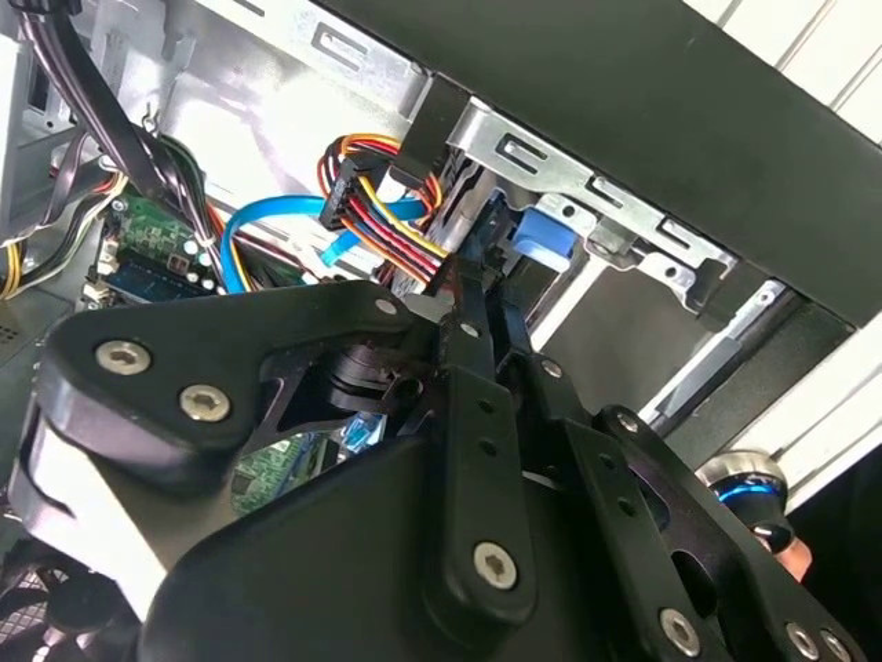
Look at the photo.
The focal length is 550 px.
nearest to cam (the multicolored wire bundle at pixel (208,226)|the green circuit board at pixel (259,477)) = the multicolored wire bundle
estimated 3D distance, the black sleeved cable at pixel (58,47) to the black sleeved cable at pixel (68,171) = 79 millimetres
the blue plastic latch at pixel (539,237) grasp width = 12 millimetres
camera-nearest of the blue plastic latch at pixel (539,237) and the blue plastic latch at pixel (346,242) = the blue plastic latch at pixel (539,237)
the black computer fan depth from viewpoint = 326 millimetres
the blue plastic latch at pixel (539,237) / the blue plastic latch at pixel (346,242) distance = 119 millimetres
